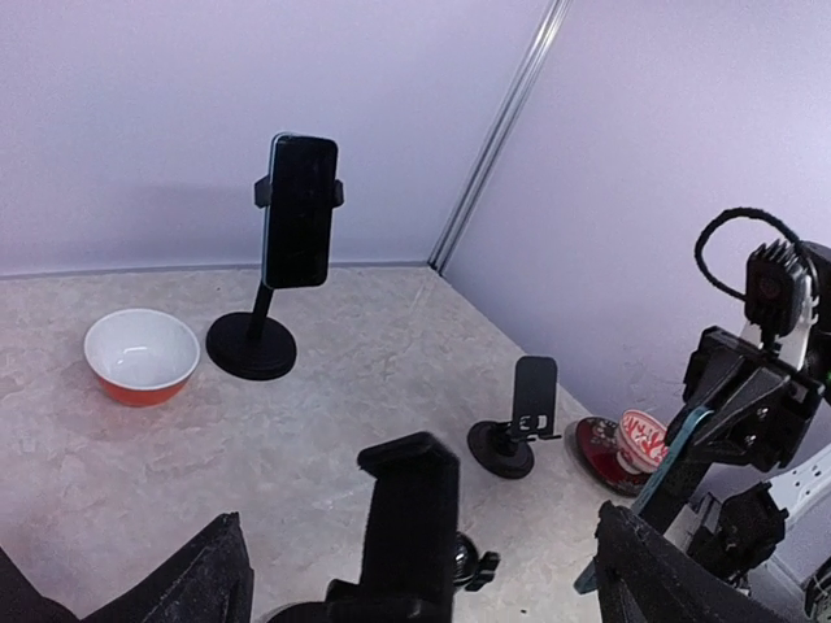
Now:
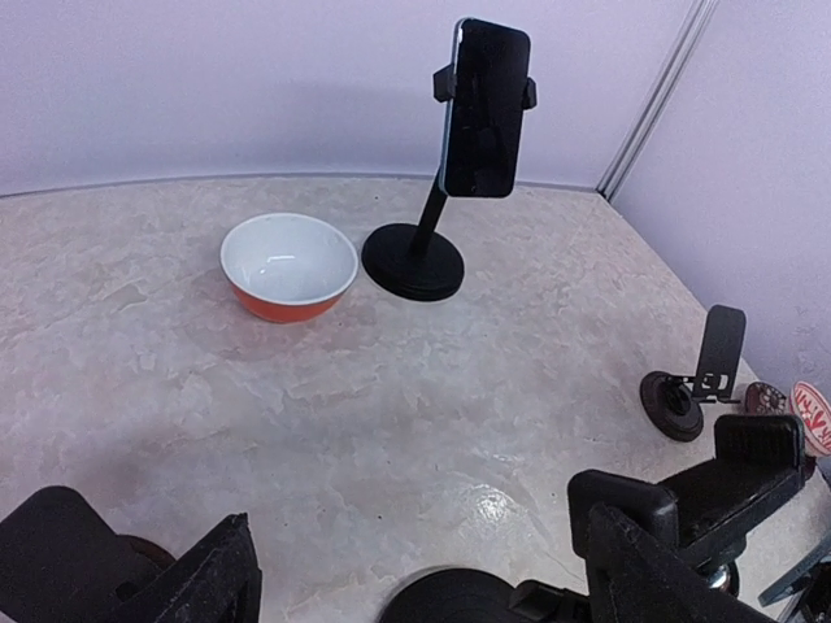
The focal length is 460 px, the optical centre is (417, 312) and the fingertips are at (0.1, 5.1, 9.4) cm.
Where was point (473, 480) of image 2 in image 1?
[316, 529]
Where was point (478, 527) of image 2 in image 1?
[325, 567]
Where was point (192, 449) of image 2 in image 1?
[74, 518]
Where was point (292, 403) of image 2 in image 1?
[154, 474]
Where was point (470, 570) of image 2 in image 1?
[321, 602]
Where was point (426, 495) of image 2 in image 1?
[276, 544]
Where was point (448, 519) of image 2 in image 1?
[298, 563]
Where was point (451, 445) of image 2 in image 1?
[293, 501]
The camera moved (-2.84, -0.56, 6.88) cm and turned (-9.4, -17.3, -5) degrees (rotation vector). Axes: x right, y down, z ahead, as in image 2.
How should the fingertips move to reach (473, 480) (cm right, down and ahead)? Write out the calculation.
Same point in image 1: (316, 529)
Lens distortion: too large to triangulate
Depth ≈ 33.7 cm
Right of the camera ≈ 4.3 cm
Down from the camera ≈ 13.0 cm
Offset = (right, down, depth) - fingertips = (4.3, 13.0, 33.7) - (0.1, 5.1, 9.4) = (4.2, 7.9, 24.3) cm
Between the fingers? no
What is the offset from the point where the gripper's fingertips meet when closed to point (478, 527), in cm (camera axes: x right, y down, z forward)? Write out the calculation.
Same point in image 1: (325, 567)
Lens distortion: too large to triangulate
Depth ≈ 31.0 cm
Right of the camera ≈ 4.5 cm
Down from the camera ≈ 15.8 cm
Offset = (right, down, depth) - fingertips = (4.5, 15.8, 31.0) - (0.1, 5.1, 9.4) = (4.4, 10.7, 21.6) cm
Between the fingers? no
